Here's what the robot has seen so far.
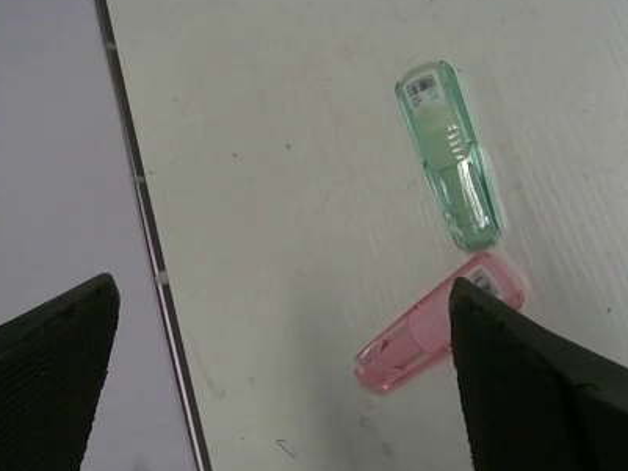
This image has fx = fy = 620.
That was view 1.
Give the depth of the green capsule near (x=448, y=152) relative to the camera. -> 10.4 in
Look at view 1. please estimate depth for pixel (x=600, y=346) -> 9.5 in
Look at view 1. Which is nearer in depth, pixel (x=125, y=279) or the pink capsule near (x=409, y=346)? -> The pink capsule near (x=409, y=346)
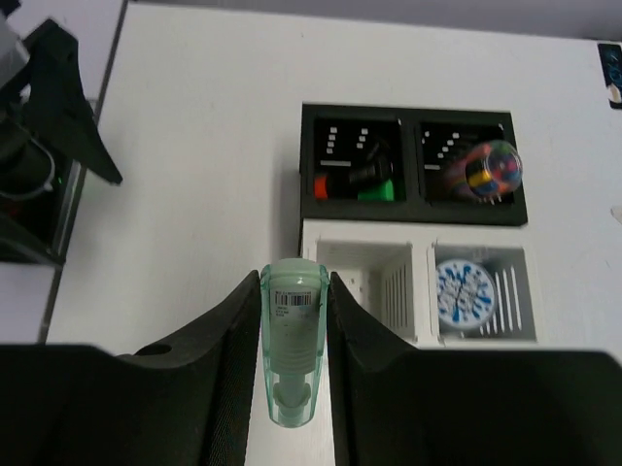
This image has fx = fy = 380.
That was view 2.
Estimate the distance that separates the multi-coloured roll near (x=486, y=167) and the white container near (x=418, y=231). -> 2.8 in
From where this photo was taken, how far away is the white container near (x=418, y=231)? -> 11.9 in
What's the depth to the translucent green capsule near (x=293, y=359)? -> 6.0 in
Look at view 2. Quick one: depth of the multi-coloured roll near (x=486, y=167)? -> 11.6 in
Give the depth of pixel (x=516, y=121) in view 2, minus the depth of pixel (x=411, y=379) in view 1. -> 8.4 in
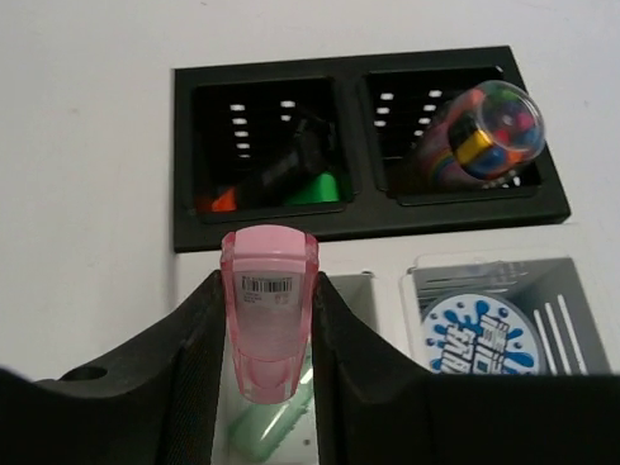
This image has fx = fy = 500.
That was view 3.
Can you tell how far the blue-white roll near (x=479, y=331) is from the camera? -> 9.6 in
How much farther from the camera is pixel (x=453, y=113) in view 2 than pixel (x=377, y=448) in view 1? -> 2.0 in
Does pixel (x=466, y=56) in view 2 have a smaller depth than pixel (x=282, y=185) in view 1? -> Nope
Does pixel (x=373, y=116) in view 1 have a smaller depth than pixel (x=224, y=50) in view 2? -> Yep
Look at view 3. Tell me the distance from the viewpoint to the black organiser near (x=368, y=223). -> 9.0 in
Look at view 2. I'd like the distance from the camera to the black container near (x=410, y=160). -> 12.6 in
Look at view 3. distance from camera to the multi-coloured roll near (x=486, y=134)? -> 8.8 in
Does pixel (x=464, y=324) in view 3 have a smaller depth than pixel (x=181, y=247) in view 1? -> Yep
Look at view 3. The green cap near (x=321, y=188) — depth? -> 9.9 in
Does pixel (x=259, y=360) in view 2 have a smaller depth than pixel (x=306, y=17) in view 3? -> Yep
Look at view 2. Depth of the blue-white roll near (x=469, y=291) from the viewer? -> 12.8 in
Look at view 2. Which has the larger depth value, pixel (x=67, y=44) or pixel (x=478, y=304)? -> Pixel (x=478, y=304)
